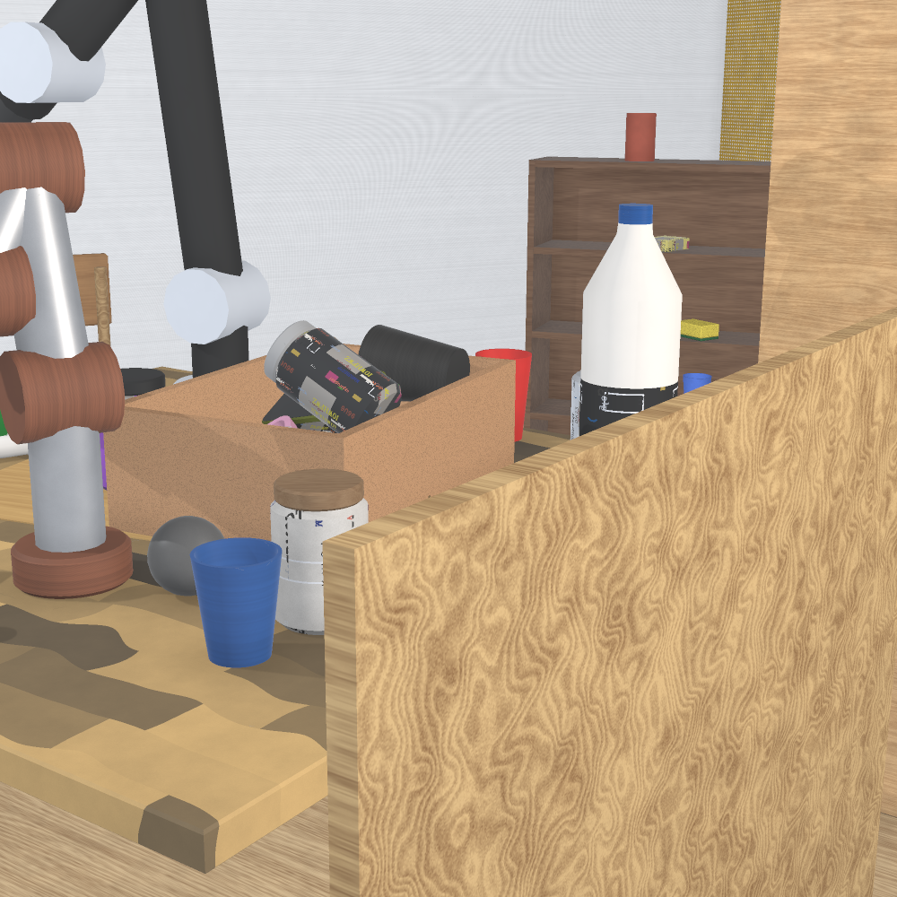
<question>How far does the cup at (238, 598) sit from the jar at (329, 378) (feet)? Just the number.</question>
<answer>1.1</answer>
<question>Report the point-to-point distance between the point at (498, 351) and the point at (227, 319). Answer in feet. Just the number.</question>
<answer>1.1</answer>
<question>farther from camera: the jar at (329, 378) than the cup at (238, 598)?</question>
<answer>yes</answer>
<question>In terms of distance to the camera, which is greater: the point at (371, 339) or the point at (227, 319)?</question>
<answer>point at (227, 319)</answer>
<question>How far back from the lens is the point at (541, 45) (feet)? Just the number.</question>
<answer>17.1</answer>
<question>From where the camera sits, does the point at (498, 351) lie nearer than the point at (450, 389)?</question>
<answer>no</answer>
